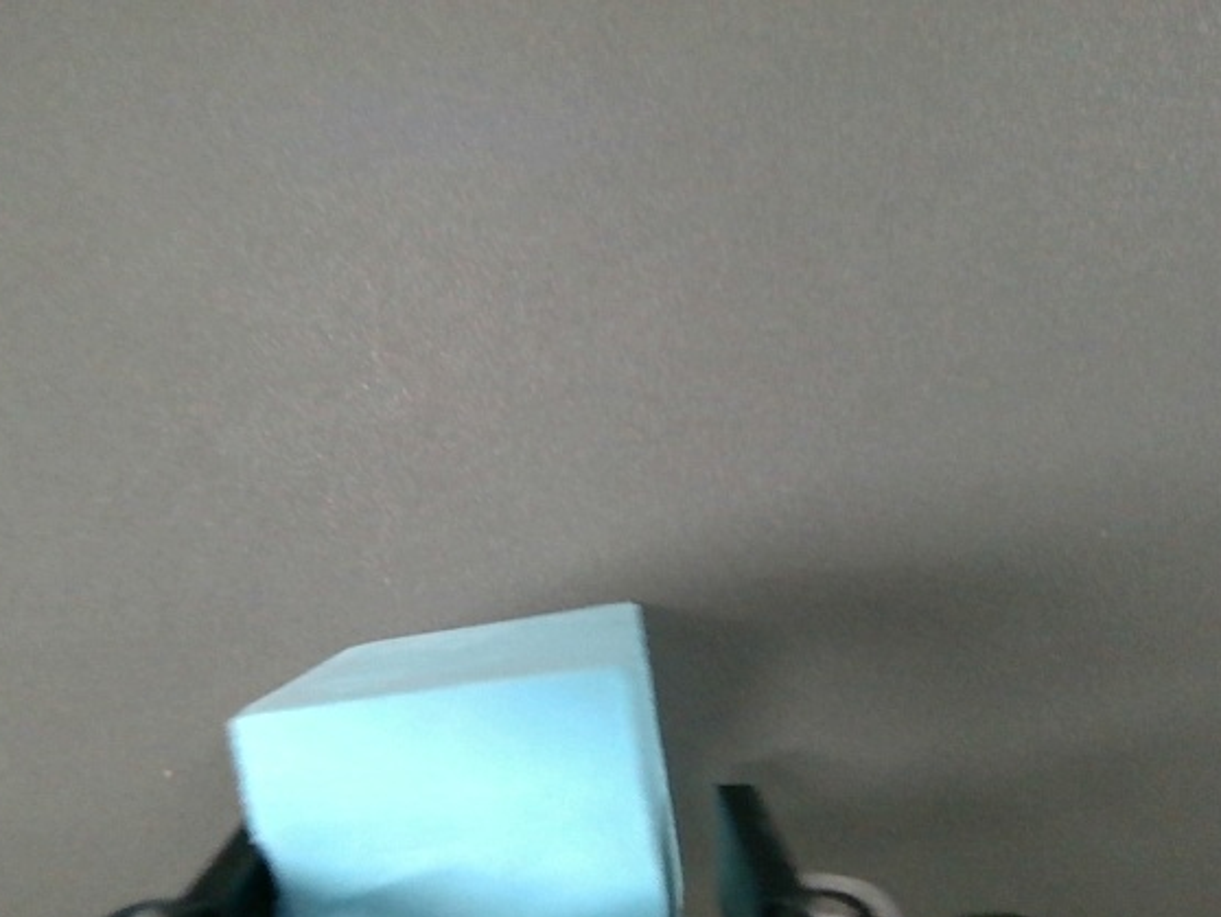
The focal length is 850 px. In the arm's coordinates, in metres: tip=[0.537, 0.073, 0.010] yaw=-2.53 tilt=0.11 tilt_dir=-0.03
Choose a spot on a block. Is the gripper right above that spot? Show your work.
Block: pixel (467, 832)
Spot straight below the gripper: (515, 855)
Gap right in the picture ≈ 0.001 m
Gap up in the picture ≈ 0.021 m
Picture right, in the arm's axes = (cos(yaw), sin(yaw)) = (cos(-2.53), sin(-2.53)) = (-0.819, -0.574)
Picture up, in the arm's axes = (-sin(yaw), cos(yaw)) = (0.574, -0.819)
Move = gap right * picture right + gap up * picture up = 0.001 * (-0.819, -0.574) + 0.021 * (0.574, -0.819) = (0.011, -0.018) m
Target = tip + move = (0.537, 0.073) + (0.011, -0.018) = (0.548, 0.055) m
Length of the move = sqrt(0.011^2 + (-0.018)^2) = 0.021 m
Lined up (within 0.02 m)? 0.021 >= 0.02, so no
